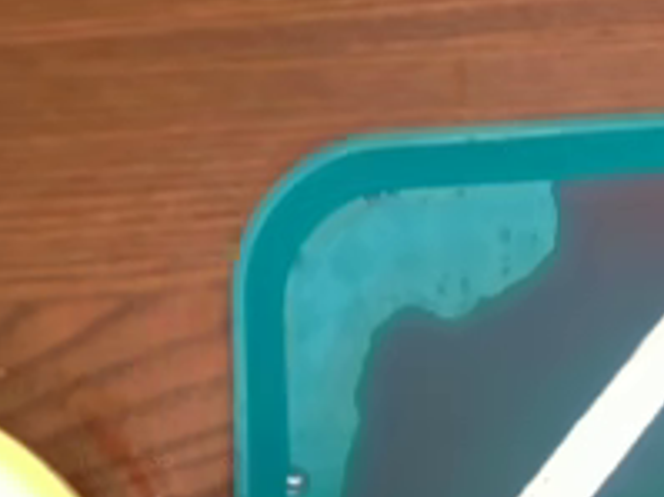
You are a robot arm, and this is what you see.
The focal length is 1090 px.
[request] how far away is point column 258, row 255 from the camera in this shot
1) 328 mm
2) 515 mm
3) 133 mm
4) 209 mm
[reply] 1) 328 mm
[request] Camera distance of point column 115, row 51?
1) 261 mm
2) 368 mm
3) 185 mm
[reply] 2) 368 mm
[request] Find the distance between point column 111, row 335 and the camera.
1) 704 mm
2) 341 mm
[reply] 2) 341 mm
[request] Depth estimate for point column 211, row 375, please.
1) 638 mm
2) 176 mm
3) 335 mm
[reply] 3) 335 mm
